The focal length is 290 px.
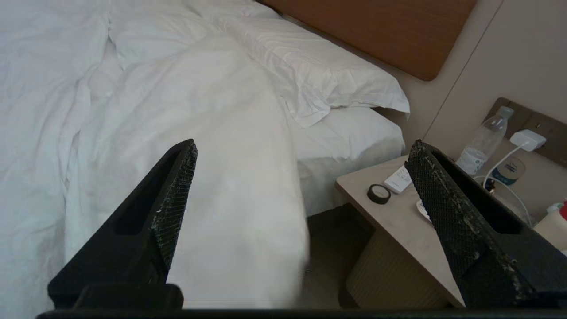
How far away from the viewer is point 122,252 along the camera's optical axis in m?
0.072

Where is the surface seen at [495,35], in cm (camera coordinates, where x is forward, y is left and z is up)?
(83.3, -62.1, 36.9)

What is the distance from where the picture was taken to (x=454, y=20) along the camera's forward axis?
88.6 cm

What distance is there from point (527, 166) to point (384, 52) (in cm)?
59.5

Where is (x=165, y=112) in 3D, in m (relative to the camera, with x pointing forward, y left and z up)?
(0.536, 0.222, 0.091)

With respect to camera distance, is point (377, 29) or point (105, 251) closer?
point (105, 251)

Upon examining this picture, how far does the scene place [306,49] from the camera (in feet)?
3.340

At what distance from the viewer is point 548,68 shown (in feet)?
2.481

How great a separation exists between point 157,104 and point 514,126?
960mm

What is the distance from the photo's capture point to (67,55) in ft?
2.177

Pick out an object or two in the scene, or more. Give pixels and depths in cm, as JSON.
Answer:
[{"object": "tape roll", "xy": [378, 194], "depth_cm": 76.1}, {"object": "bottle", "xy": [485, 139], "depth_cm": 85.3}, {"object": "nightstand", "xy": [412, 222], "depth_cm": 71.4}]

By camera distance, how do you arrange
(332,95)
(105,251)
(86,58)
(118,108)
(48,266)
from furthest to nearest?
1. (332,95)
2. (86,58)
3. (118,108)
4. (48,266)
5. (105,251)

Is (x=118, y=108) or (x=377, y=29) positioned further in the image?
(x=377, y=29)

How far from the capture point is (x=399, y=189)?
0.789 metres

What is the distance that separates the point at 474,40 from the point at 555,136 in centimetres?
35.7

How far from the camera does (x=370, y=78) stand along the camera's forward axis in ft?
3.246

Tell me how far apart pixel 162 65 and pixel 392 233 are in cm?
66.3

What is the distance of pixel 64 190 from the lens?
0.393 m
